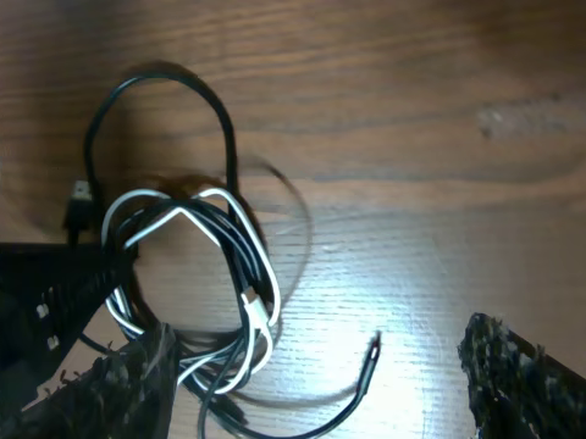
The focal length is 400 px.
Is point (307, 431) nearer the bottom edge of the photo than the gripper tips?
yes
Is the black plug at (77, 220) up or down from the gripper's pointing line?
down
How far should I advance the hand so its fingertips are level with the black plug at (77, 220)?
16.4cm
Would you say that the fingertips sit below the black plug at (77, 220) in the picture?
yes
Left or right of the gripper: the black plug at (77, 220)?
left
